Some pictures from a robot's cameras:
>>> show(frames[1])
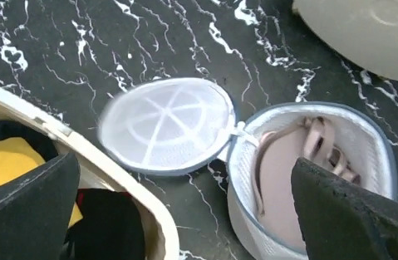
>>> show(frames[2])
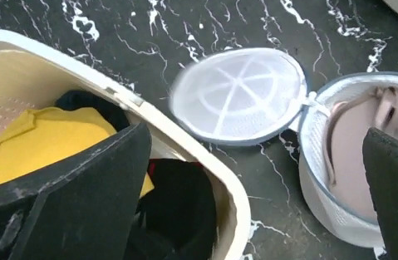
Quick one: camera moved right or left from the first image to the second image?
left

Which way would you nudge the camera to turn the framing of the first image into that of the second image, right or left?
left

